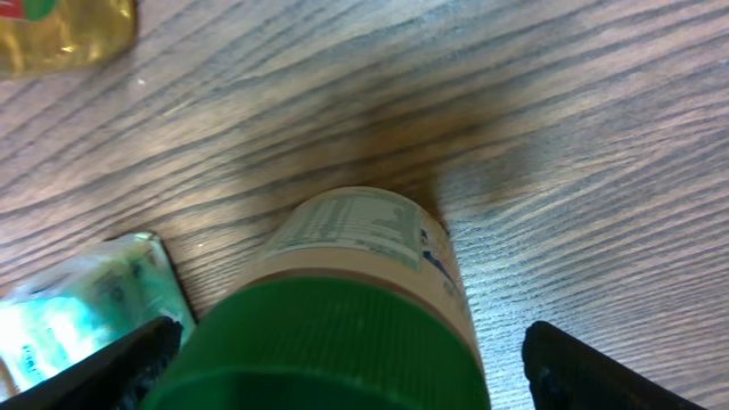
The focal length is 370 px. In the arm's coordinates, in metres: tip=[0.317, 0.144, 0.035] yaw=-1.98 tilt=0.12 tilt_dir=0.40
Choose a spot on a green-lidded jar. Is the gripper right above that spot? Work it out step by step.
Green-lidded jar: at (337, 330)
Where the gripper would land: (371, 257)
Gap right in the image ~ 0.000 m
Gap up in the image ~ 0.030 m (as if seen from straight overhead; perspective puts the point's pixel below the landing spot)
Image right, in the arm's axes = (cos(yaw), sin(yaw)) = (cos(-1.98), sin(-1.98)) = (-0.398, -0.917)
Image up, in the arm's axes = (-sin(yaw), cos(yaw)) = (0.917, -0.398)
Move = gap right * image right + gap up * image up = 0.000 * (-0.398, -0.917) + 0.030 * (0.917, -0.398) = (0.028, -0.012) m
Goal = tip + move = (0.317, 0.144) + (0.028, -0.012) = (0.345, 0.132) m
Length of the move = sqrt(0.028**2 + (-0.012)**2) = 0.030 m
Lined up (within 0.02 m)? 0.030 >= 0.02, so no
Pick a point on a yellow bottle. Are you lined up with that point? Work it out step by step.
Yellow bottle: at (62, 34)
Where the gripper would land: (371, 257)
Gap right in the image ~ -0.081 m
Gap up in the image ~ 0.074 m
Image right, in the arm's axes = (cos(yaw), sin(yaw)) = (cos(-1.98), sin(-1.98)) = (-0.398, -0.917)
Image up, in the arm's axes = (-sin(yaw), cos(yaw)) = (0.917, -0.398)
Move = gap right * image right + gap up * image up = -0.081 * (-0.398, -0.917) + 0.074 * (0.917, -0.398) = (0.100, 0.045) m
Goal = tip + move = (0.317, 0.144) + (0.100, 0.045) = (0.417, 0.189) m
Length of the move = sqrt(0.100**2 + 0.045**2) = 0.110 m
Lined up (within 0.02 m)? 0.110 >= 0.02, so no
